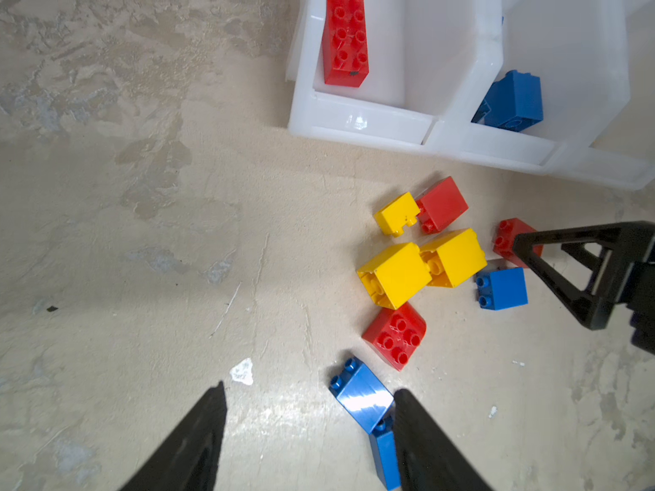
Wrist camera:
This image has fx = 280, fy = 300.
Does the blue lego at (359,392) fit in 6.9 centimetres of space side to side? yes
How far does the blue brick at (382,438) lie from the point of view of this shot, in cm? 21.2 centimetres
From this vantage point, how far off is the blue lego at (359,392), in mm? 210 millimetres
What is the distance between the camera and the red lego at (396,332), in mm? 218 millimetres
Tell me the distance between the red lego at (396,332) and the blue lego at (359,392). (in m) 0.050 metres
